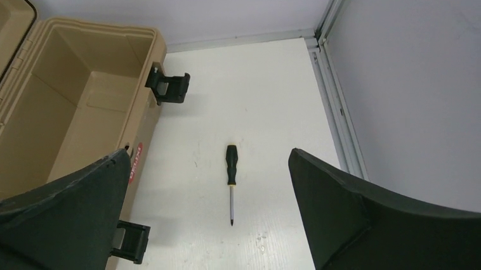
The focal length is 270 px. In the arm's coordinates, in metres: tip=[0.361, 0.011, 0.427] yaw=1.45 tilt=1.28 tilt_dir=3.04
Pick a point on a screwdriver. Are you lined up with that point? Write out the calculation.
Screwdriver: at (231, 181)
Going straight down, the gripper lands at: (222, 212)
Error right in the picture ≈ 0.019 m
Error up in the picture ≈ 0.057 m
Picture right, in the arm's axes = (cos(yaw), sin(yaw)) = (cos(1.45), sin(1.45)) = (0.121, 0.993)
Picture up, in the arm's axes = (-sin(yaw), cos(yaw)) = (-0.993, 0.121)
Move = error right · picture right + error up · picture up = 0.019 · (0.121, 0.993) + 0.057 · (-0.993, 0.121) = (-0.054, 0.026) m
Target = tip + move = (0.361, 0.011) + (-0.054, 0.026) = (0.307, 0.037) m
Length of the move = √((-0.054)² + 0.026²) = 0.060 m
Lined up (within 0.02 m)? 0.060 ≥ 0.02, so no
